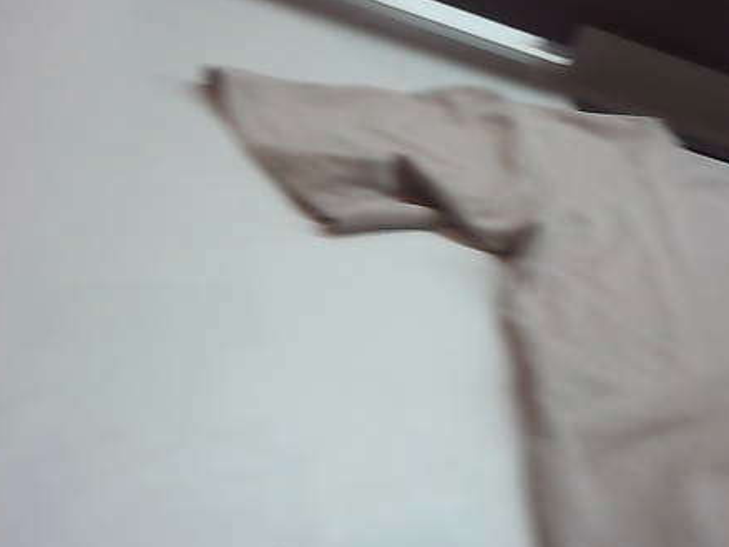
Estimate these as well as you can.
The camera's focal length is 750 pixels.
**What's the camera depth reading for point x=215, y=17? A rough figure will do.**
about 59 centimetres

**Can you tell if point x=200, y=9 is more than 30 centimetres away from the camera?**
yes

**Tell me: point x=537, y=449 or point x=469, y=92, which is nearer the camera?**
point x=537, y=449

